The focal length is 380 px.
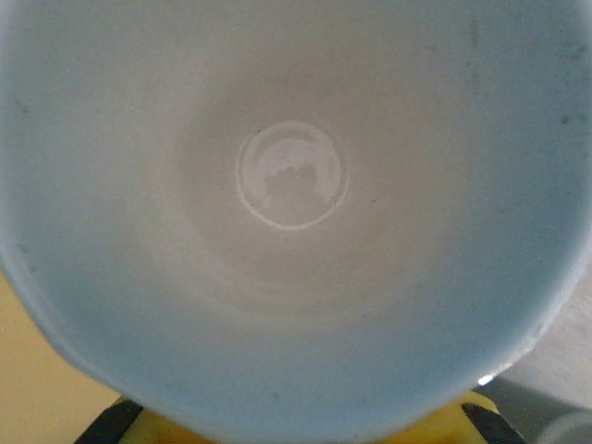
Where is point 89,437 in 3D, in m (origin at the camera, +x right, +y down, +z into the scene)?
(-0.030, 0.031, 0.054)

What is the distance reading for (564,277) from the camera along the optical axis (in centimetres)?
5.0

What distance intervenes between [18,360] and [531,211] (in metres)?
0.308

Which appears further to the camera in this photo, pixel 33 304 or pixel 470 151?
pixel 470 151

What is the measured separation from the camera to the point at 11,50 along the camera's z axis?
51 millimetres

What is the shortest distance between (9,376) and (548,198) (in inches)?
12.44

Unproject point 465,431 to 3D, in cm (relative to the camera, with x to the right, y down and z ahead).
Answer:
(2.5, 3.1, 5.4)

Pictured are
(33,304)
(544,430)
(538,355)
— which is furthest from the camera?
(538,355)

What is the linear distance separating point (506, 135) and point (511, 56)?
13 millimetres

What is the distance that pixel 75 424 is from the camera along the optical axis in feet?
0.820

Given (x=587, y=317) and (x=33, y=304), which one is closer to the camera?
(x=33, y=304)

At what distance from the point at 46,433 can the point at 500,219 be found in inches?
12.01

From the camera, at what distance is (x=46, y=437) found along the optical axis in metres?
0.246

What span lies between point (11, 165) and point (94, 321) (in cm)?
2.4

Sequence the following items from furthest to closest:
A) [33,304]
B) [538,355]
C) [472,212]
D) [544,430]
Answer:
[538,355]
[544,430]
[472,212]
[33,304]

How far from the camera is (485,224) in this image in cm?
6.8

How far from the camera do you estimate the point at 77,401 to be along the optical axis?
252 millimetres

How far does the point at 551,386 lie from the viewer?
0.323m

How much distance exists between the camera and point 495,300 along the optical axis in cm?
5.7

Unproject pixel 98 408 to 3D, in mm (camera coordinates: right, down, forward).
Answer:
(-135, 128, 254)

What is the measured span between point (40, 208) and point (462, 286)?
6.8 cm

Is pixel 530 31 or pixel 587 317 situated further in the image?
pixel 587 317

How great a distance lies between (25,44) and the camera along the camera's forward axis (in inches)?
2.05
